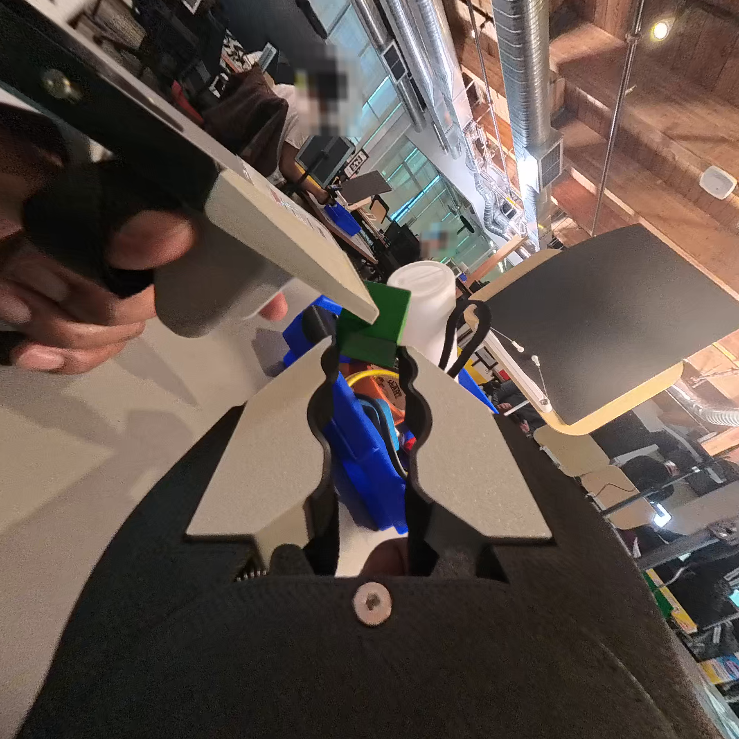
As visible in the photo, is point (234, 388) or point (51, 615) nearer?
point (51, 615)

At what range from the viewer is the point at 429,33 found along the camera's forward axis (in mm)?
4524

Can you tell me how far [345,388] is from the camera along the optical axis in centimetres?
27.8

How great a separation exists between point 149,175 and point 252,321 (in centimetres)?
25.2

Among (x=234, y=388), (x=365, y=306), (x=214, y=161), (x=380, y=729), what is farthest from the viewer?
(x=234, y=388)

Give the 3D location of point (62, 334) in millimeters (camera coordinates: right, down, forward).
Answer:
(-120, -13, 131)

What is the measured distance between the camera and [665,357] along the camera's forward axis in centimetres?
55.1

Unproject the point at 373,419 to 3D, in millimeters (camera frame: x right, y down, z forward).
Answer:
(4, 43, 280)

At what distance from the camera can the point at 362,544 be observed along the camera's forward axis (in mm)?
249

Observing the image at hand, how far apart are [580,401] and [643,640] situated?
0.608 meters

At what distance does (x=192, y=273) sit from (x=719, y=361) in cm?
645.2

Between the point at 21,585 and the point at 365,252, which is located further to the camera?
the point at 365,252

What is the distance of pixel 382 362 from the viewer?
13.9 centimetres

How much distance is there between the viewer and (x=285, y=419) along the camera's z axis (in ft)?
0.295

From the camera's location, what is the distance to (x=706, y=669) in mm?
1639

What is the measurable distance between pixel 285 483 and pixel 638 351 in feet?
2.281

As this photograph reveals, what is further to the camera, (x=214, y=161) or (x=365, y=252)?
(x=365, y=252)

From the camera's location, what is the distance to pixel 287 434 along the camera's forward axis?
0.279ft

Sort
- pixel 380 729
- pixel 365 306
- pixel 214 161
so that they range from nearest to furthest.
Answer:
pixel 380 729
pixel 214 161
pixel 365 306

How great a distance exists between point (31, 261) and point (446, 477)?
158 millimetres

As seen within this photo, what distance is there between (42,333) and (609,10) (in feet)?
15.543

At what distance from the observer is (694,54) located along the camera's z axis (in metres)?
2.581

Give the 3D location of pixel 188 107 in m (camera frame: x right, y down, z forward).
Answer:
(-1.651, -2.387, 3.084)
